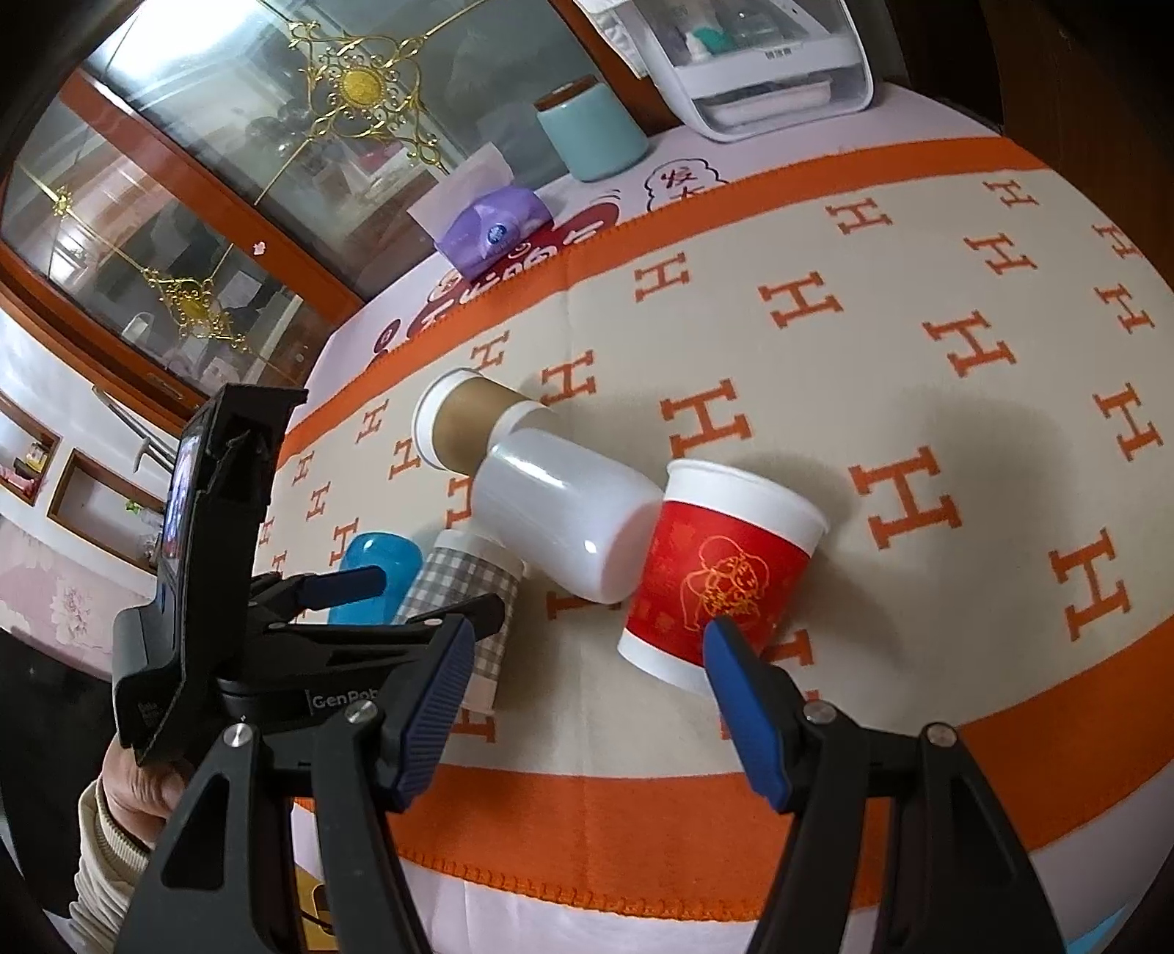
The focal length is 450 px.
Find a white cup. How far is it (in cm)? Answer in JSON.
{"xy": [569, 508], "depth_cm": 19.7}
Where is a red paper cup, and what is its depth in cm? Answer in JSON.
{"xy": [735, 538], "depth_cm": 14.3}
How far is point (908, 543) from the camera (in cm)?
16.1
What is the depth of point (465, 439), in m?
0.259
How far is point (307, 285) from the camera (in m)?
0.660
